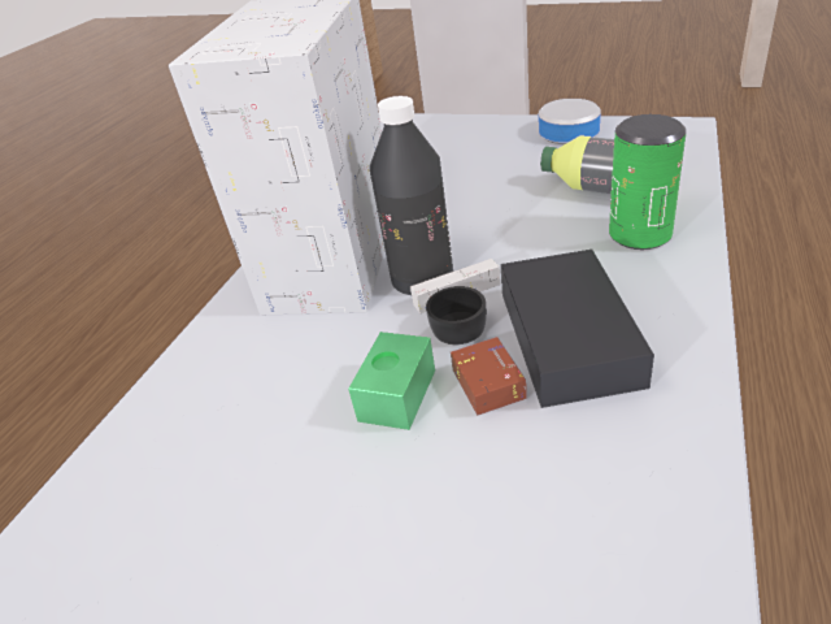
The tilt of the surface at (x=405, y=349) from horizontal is 0 degrees.
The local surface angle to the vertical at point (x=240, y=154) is 0 degrees.
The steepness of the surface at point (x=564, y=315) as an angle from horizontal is 0 degrees.
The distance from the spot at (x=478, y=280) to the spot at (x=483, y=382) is 0.149 metres.
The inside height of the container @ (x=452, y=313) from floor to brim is 0.026 metres.
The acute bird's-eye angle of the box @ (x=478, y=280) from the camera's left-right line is 22 degrees.
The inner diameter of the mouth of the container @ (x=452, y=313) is 0.048 metres.
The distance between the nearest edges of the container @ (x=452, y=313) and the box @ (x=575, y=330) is 0.021 metres.
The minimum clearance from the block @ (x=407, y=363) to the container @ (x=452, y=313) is 0.031 metres.
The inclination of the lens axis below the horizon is 38 degrees.
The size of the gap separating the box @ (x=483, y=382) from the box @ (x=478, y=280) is 0.087 metres.
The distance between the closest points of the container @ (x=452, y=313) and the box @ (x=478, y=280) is 0.010 metres.
